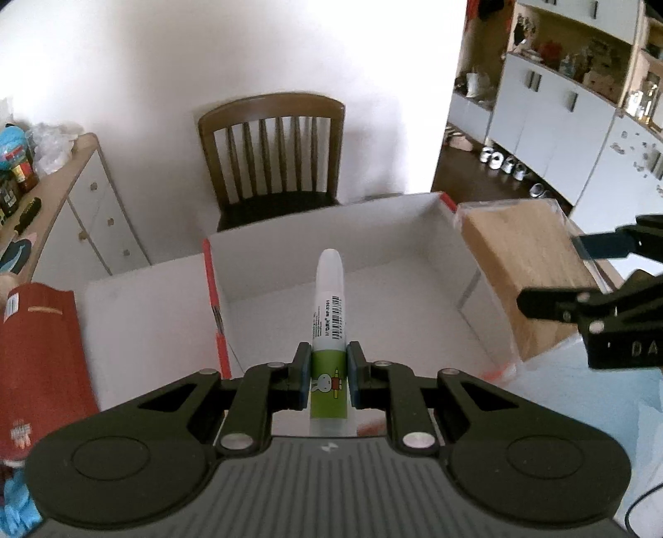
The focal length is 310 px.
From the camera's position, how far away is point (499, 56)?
1.86 meters

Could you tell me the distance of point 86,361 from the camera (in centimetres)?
30.1

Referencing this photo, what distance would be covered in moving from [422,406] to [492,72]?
3014 mm

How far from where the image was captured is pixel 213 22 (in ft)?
1.99

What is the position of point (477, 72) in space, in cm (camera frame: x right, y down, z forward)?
(136.5, -186.0, 214.8)

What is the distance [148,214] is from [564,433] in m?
1.21

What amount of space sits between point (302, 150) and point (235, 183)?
0.26 metres

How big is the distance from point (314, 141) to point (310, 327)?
787 millimetres

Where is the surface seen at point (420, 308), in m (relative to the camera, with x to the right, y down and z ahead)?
(0.115, 0.041, 0.372)

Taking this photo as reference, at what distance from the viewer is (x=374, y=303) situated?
0.38 m

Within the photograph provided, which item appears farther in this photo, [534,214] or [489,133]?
[489,133]

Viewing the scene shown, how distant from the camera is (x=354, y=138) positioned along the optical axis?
42.10 inches

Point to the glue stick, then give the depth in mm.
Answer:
(329, 327), 154 mm

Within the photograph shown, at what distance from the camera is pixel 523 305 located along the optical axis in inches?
5.97

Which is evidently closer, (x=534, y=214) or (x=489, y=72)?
(x=534, y=214)

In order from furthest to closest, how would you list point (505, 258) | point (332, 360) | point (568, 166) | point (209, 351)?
point (568, 166) → point (209, 351) → point (505, 258) → point (332, 360)

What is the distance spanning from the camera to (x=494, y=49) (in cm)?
186.6

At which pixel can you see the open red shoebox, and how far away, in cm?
[215, 306], 24.3 cm

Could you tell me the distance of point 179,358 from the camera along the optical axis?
0.32 m
